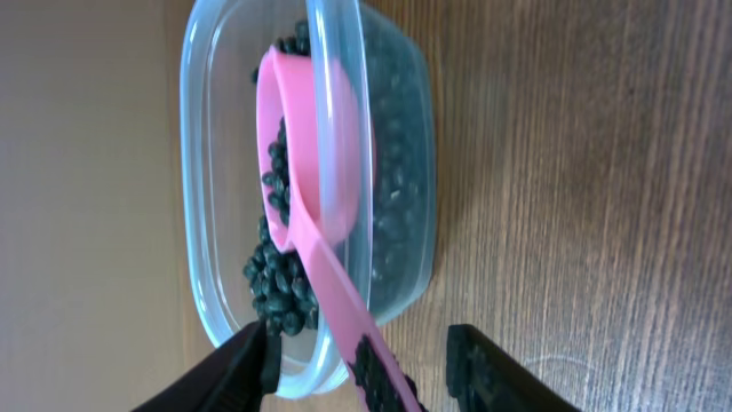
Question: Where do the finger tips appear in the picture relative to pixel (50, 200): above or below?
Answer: below

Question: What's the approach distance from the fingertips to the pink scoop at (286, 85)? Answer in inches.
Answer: 2 inches

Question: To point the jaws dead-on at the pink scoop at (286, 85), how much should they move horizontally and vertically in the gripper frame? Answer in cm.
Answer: 2 centimeters left, 6 centimeters up

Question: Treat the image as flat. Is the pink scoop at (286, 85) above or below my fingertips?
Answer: above

